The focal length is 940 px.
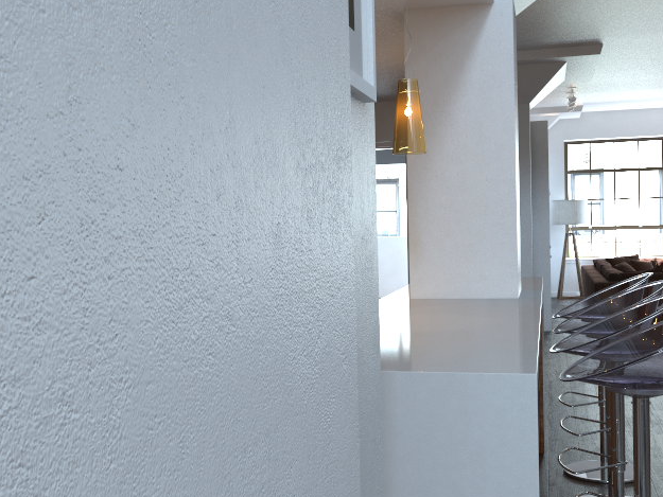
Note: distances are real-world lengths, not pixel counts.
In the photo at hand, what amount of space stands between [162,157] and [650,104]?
50.3ft

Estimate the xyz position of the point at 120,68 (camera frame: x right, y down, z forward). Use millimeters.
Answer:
(-82, -70, 362)

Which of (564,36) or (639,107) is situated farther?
(639,107)

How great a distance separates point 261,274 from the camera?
54cm

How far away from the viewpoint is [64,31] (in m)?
0.32

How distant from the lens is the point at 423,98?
5.39 meters

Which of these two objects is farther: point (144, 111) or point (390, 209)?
point (390, 209)

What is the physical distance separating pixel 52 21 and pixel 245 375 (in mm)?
249

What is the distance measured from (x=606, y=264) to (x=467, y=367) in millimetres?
10684

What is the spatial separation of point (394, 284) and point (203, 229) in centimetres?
1589

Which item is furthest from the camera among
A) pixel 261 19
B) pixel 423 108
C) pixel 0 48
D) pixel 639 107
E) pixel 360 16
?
pixel 639 107

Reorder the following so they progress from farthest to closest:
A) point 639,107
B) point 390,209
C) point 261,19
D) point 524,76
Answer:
1. point 390,209
2. point 639,107
3. point 524,76
4. point 261,19

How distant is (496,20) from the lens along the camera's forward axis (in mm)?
5285

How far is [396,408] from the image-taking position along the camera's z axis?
9.20 feet

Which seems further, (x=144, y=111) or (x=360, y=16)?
(x=360, y=16)

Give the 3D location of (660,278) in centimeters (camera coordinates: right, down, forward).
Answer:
(372, 34, 1096)

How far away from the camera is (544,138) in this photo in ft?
35.9

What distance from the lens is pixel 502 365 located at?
289cm

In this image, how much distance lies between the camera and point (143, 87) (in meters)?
0.38

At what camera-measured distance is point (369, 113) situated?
4.78 feet

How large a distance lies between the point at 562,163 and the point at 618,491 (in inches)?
493

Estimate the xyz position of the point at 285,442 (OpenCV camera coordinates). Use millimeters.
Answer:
(-29, 121, 584)

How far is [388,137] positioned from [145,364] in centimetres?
910
